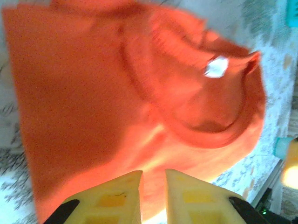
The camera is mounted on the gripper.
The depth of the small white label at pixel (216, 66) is 15.8 centimeters.
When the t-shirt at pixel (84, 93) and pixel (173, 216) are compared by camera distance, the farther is the t-shirt at pixel (84, 93).
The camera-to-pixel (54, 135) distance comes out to 9.4 centimeters.
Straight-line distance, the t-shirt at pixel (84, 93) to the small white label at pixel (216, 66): 11.5 centimeters.
